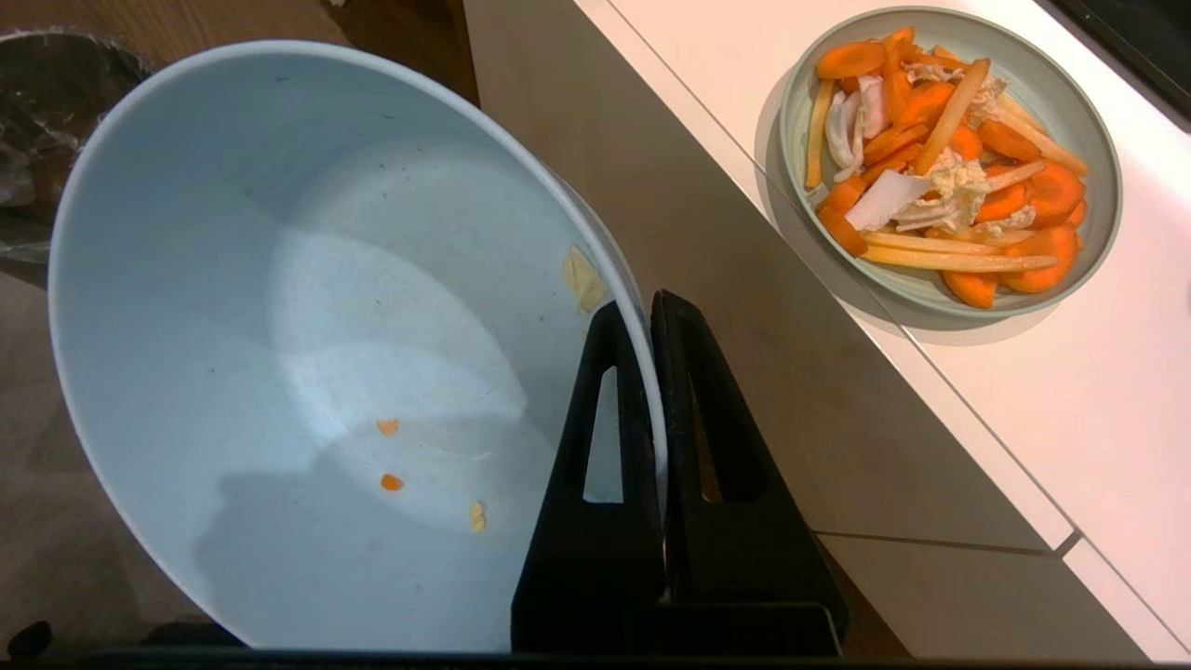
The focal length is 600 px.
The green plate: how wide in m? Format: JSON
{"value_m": 0.199}

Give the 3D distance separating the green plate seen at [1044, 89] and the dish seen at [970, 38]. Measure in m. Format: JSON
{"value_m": 0.054}

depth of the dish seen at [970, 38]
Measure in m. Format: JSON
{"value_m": 0.359}

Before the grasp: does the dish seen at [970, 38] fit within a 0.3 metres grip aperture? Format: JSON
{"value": true}

